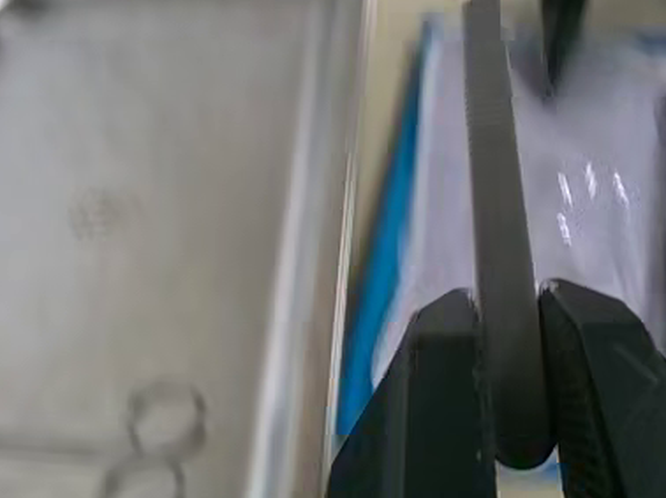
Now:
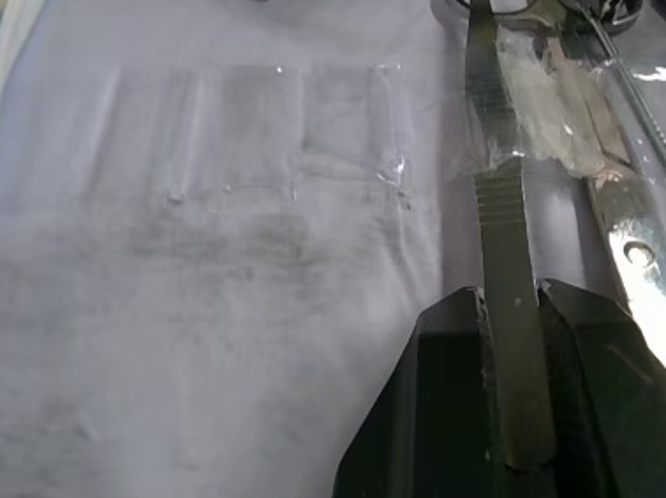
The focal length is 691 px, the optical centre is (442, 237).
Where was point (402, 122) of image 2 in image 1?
[630, 200]
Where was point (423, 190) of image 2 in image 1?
[638, 245]
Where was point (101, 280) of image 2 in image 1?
[468, 271]
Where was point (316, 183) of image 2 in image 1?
[579, 233]
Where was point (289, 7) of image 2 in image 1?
[567, 113]
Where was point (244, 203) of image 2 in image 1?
[540, 239]
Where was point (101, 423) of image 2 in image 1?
hidden
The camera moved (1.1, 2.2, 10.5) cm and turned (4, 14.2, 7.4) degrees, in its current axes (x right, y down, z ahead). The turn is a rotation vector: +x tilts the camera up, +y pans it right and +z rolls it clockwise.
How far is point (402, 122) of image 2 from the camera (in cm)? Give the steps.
In image 1: (630, 200)
Lens distortion: small
Without the rotation = (630, 200) rotated by (-4, -14.2, -7.4) degrees = (452, 237)
Parallax in y = 237 − 122 = 115 px
Pixels from centre = 237 − 237 = 0 px
Depth = (focal length × move down − pixels from centre × move ahead) ÷ parallax = (691 × 2.2 − 0 × 10.5) ÷ 115 = (1520.2 − 0) ÷ 115 = 1520.2 ÷ 115 = 13.2 cm
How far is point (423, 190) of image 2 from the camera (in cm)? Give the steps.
In image 1: (638, 245)
Lens distortion: small
Without the rotation = (638, 245) rotated by (-4, -14.2, -7.4) degrees = (465, 279)
Parallax in y = 279 − 190 = 89 px
Pixels from centre = 279 − 237 = 42 px
Depth = (focal length × move down − pixels from centre × move ahead) ÷ parallax = (691 × 2.2 − 42 × 10.5) ÷ 89 = (1520.2 − 441) ÷ 89 = 1079.2 ÷ 89 = 12.1 cm
